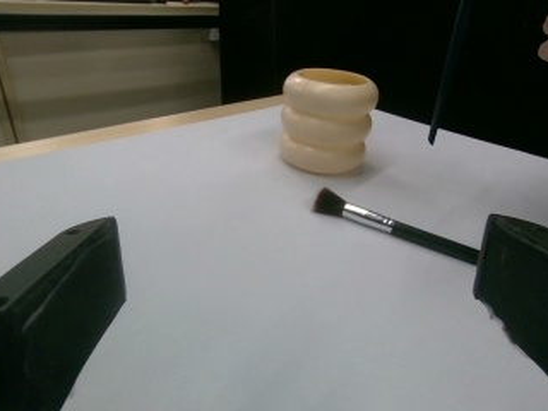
Operator: what depth is the spot at pixel (x=110, y=348) at
Use centimetres.
Robot: 20.1
Operator: How far away does the spot at pixel (x=223, y=225) sit from the point where this was shot? Use centimetres.
Robot: 31.5
Operator: How much is the distance from the spot at pixel (x=7, y=117) to the spot at pixel (x=492, y=187)? Use centimetres.
Robot: 151.8
